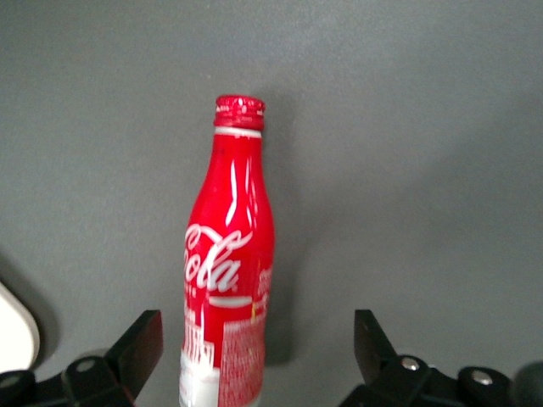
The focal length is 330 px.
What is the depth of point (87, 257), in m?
0.218
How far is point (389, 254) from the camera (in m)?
0.218
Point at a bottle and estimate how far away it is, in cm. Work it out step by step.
Location: (231, 235)
Edges: (185, 249), (272, 254)
Apparent span = √((272 − 185)² + (254 − 249)²) = 87 px
Actual span ≈ 4.6 cm
Distance = focal length × actual span ÷ apparent span = 330 × 4.6 ÷ 87 = 17.4 cm
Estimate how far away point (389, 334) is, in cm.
22.6
